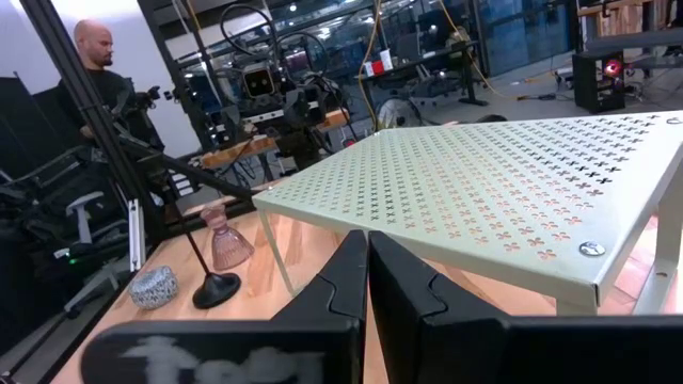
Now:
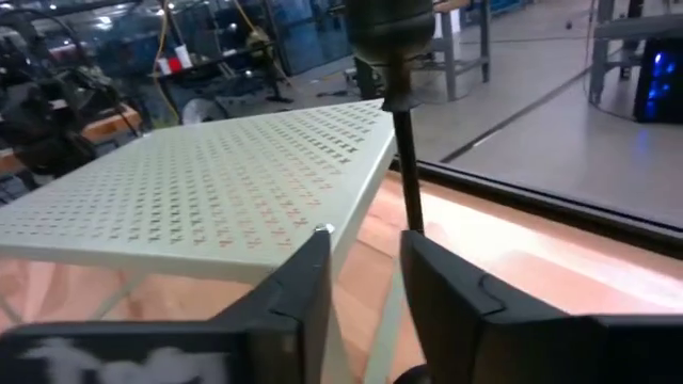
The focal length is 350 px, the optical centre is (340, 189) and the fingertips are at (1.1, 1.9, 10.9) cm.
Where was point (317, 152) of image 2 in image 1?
[565, 167]
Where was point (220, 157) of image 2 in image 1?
[439, 160]
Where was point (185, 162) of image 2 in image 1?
[407, 161]
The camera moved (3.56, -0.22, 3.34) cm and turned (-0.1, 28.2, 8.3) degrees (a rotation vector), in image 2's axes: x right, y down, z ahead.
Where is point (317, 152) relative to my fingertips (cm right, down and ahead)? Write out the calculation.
Match in image 1: (565, 167)
Lens distortion: small
Corrected for the turn = (565, 167) rotated by (0.1, -28.2, -8.3) degrees = (364, 154)
Parallax in x = 364 - 317 = 47 px
Pixels from centre = 364 - 340 = 24 px
Depth = (focal length * move right - pixels from centre * move ahead) / parallax = (350 * 3.56 - 24 * 3.34) / 47 = (1246 - 80.16) / 47 = 1165.84 / 47 = 24.8 cm
Right of the camera = (x - centre x) * depth / focal length = (317 - 340) * 24.8 / 350 = -1.6 cm
Down from the camera = (y - centre y) * depth / focal length = (152 - 189) * 24.8 / 350 = -2.6 cm
Offset = (right, down, depth) - fingertips = (-1.6, -2.6, 24.8) - (1.1, 1.9, 10.9) = (-2.7, -4.5, 13.9) cm
Between the fingers? no
